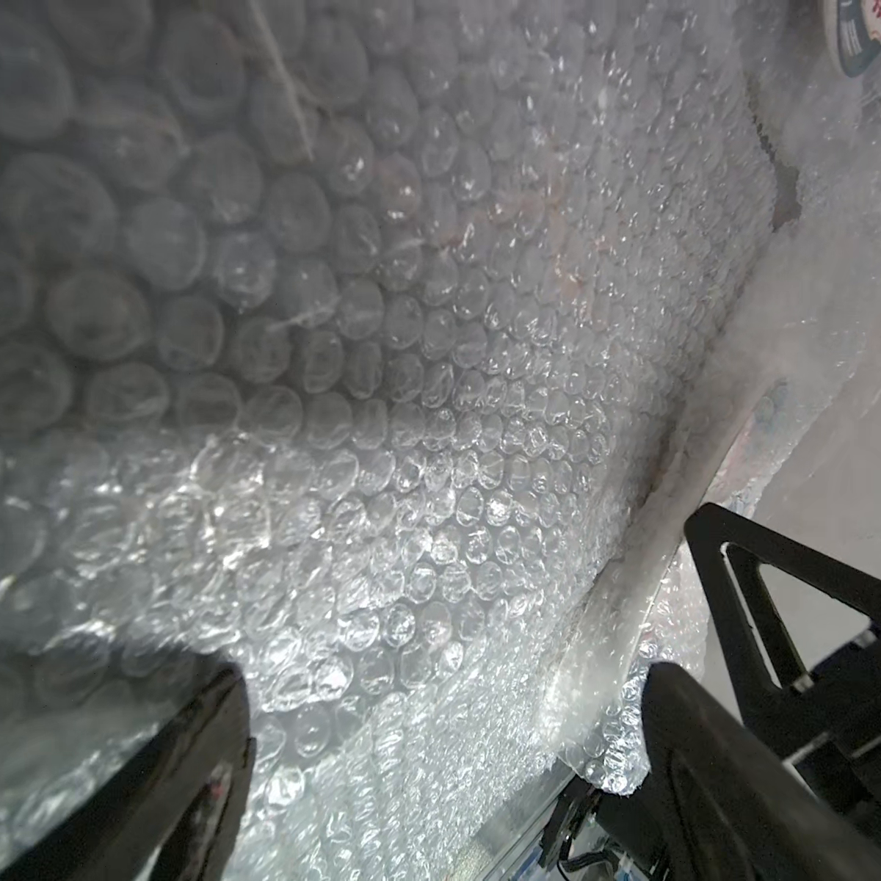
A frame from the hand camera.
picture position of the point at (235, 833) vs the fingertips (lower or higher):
lower
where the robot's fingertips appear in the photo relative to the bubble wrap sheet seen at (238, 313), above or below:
below
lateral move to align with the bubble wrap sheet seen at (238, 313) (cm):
3 to the left
